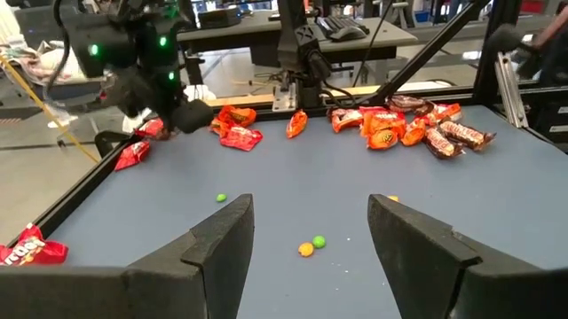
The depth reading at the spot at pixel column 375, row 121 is 51.5 centimeters.
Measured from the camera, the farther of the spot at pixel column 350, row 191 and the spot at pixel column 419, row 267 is the spot at pixel column 350, row 191.
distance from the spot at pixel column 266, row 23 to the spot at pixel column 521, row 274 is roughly 103.1 centimeters
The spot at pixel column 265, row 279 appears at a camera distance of 28.9 centimeters.
